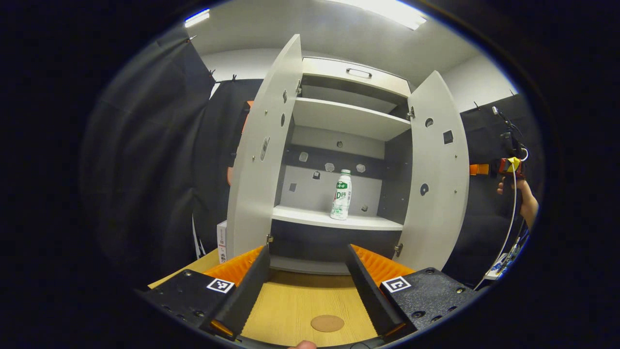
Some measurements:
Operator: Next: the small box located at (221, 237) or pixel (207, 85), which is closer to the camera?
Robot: The small box located at (221, 237).
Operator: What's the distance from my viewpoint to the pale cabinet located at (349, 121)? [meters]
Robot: Around 0.619 meters.
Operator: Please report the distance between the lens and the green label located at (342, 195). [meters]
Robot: Around 0.550 meters.
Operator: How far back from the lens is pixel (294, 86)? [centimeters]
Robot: Around 43.6 centimeters.
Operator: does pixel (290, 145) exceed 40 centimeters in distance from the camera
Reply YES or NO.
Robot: YES.
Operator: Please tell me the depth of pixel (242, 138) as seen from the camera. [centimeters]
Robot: Around 22.5 centimeters.
